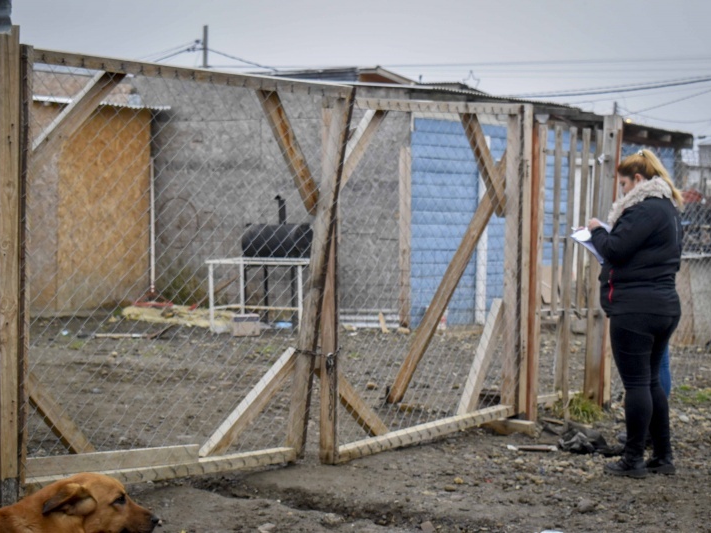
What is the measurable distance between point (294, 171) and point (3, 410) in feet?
6.77

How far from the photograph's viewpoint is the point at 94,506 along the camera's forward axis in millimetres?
3575

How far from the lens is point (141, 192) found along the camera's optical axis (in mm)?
15895

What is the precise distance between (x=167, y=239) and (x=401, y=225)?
169 inches

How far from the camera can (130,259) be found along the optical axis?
1540 cm

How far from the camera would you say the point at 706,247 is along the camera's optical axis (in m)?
12.8

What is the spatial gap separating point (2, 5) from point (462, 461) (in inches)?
152

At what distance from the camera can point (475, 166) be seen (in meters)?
14.5

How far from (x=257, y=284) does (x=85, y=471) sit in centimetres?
1034

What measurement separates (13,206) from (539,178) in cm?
391

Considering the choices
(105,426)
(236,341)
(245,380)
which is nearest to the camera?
(105,426)

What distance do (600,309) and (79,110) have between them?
454cm

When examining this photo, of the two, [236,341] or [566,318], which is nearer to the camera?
[566,318]

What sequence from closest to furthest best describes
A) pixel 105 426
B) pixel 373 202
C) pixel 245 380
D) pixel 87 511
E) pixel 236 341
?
1. pixel 87 511
2. pixel 105 426
3. pixel 245 380
4. pixel 236 341
5. pixel 373 202

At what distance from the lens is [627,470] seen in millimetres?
5597

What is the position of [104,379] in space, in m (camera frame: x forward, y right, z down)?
(8.73, -2.42, 1.09)

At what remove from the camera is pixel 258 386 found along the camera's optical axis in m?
5.24

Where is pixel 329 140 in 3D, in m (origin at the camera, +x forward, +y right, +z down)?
(5.30, -0.15, -0.74)

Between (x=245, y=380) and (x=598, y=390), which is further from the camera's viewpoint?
(x=245, y=380)

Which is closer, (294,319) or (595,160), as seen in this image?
(595,160)

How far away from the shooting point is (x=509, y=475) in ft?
18.4

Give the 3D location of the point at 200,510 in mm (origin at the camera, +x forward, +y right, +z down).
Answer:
(4636, -795, 1253)

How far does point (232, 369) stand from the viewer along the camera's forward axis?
9555 mm
